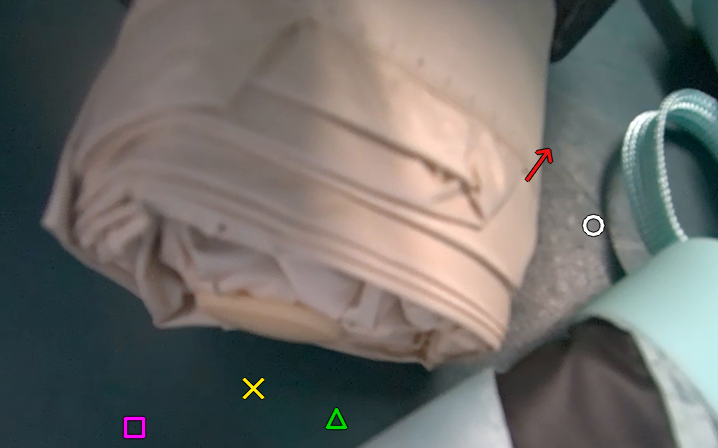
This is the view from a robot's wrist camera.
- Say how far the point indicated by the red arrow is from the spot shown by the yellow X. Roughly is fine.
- Roughly 0.07 m
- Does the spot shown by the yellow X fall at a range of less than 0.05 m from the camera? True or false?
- False
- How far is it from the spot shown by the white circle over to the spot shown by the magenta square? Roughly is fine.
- Roughly 0.09 m
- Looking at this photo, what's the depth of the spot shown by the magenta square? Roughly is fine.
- Roughly 0.08 m
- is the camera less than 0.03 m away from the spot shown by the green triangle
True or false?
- False
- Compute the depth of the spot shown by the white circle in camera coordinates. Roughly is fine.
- Roughly 0.09 m
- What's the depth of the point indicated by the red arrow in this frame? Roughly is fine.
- Roughly 0.09 m
